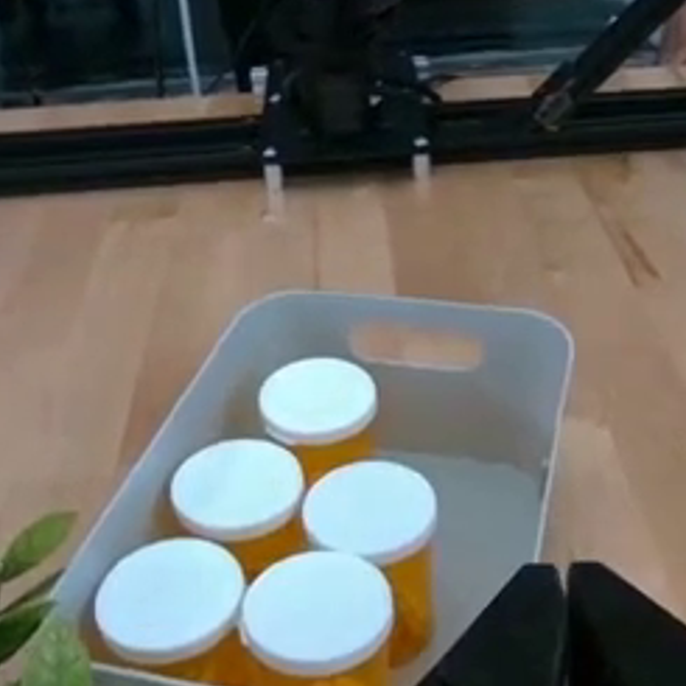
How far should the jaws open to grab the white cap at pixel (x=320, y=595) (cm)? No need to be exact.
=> 4 centimetres.
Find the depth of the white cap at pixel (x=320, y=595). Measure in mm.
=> 256 millimetres.
